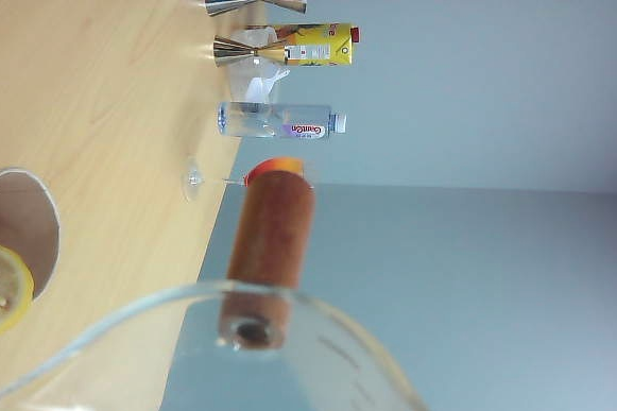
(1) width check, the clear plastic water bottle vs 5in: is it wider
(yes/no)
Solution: No
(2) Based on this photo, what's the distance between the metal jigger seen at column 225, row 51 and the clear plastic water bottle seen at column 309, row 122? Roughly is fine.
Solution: 8in or so.
